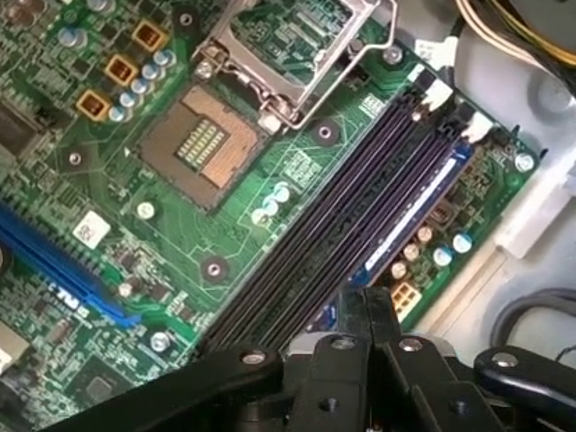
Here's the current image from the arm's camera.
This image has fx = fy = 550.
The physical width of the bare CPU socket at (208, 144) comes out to 40 millimetres.
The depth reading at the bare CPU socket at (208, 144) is 232 millimetres.
